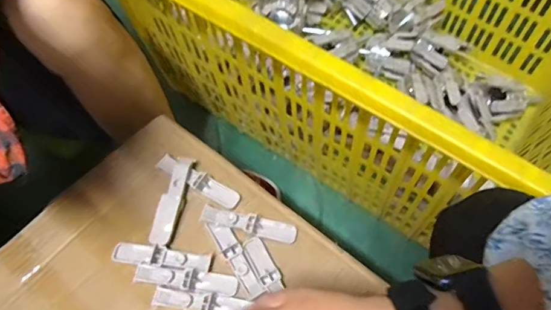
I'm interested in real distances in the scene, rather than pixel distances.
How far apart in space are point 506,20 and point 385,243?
53.6cm

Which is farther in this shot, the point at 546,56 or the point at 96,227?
the point at 546,56

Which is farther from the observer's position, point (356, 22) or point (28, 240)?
point (356, 22)

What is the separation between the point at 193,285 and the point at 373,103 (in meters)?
0.252

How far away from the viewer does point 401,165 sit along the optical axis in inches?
20.90

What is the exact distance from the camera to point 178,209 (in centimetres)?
44.8

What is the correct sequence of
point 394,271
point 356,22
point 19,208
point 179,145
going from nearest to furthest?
point 179,145 → point 394,271 → point 19,208 → point 356,22

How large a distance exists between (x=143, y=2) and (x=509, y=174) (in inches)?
22.15

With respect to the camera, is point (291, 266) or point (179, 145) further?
point (179, 145)

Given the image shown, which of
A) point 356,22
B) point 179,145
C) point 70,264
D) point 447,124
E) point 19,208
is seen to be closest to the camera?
point 447,124

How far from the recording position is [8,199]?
78.3cm

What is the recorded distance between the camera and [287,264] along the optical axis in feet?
1.341

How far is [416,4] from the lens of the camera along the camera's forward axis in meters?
0.861

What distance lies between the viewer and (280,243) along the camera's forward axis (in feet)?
1.386

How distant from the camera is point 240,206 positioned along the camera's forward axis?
45.0cm

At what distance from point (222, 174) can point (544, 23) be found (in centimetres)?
73.2

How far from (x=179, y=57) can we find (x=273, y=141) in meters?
0.216

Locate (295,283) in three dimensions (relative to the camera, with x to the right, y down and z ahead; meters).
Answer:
(0.021, 0.128, 0.398)

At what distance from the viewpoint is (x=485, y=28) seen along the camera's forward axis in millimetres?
880

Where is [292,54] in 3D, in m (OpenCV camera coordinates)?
(0.020, -0.105, 0.444)

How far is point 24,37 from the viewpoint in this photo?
455 mm

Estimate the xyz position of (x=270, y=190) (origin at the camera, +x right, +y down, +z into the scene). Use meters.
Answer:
(-0.006, 0.069, 0.779)

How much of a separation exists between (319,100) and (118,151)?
0.826ft
